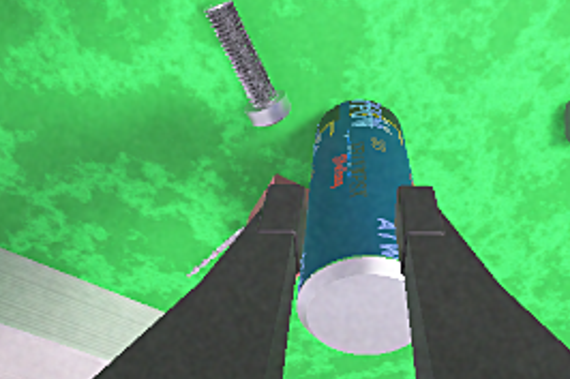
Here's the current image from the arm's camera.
(1) Estimate how far the bolt at pixel 247,65 sits to the left or right of the gripper tips. Report lengths in centimeters. Format: JSON Use signs: + is left.
Solution: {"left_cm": 5.4}
(2) Does aligning the hand with the drill bit at pixel 215,251 involve moving right? Format: JSON
Solution: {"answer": false}
(3) Along the line the hand is pointing, how far ahead of the fingertips does the can at pixel 354,232 lie, in centimeters? Format: JSON
Solution: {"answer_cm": 2.9}
(4) Give the straight-line distance between the surface at 116,172 and the tool tip. Report lengths in centimeters. Format: JSON
Solution: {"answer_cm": 22.7}
